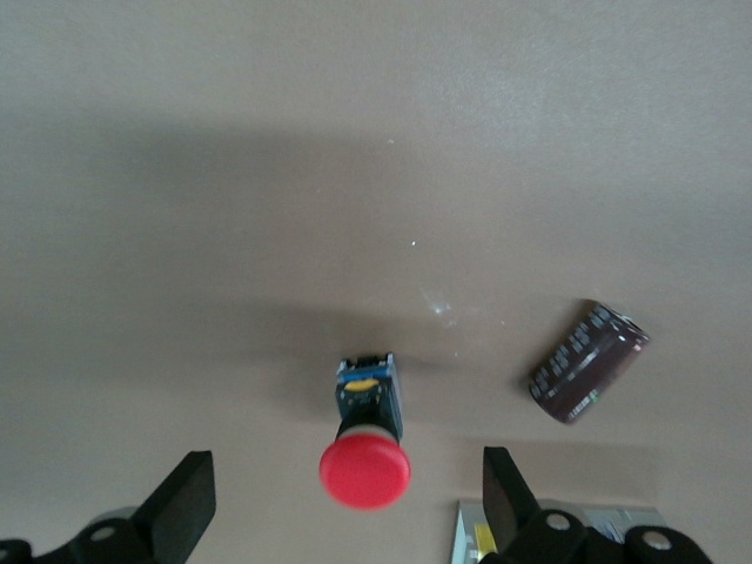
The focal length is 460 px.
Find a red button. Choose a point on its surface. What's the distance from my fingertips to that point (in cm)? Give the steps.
Where the fingertips would meet: pixel (351, 459), depth ≈ 16.4 cm
Red button: pixel (364, 469), depth ≈ 18.9 cm
Forward = object depth - fingertip depth = 18.9 - 16.4 = 2.5 cm
Right of the fingertips ≈ 0.4 cm
Down from the fingertips ≈ 1.4 cm
Distance = √(forward² + right² + down²) = √(2.5² + 0.4² + 1.4²) = 2.9 cm
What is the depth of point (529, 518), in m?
0.11
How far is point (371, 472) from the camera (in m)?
0.19
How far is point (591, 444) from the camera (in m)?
0.27
